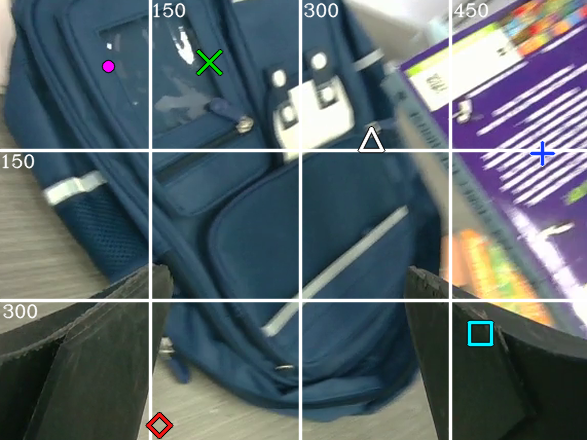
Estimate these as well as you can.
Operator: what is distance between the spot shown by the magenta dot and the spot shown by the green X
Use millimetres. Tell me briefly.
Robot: 82 mm or so.
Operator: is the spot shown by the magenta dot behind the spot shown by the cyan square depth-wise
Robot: yes
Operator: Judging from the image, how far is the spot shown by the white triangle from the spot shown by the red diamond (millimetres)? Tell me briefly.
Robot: About 342 mm apart.
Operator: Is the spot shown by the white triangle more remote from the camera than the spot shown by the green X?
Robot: yes
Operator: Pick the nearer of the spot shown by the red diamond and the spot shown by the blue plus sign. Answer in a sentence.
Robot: I'd say the spot shown by the blue plus sign.
